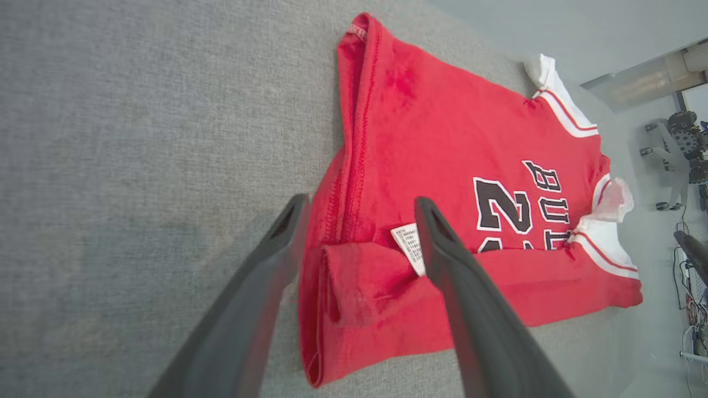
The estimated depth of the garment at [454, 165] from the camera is twenty-one centimetres.
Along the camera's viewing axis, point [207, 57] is fourteen centimetres out.
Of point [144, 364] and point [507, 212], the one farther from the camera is point [507, 212].
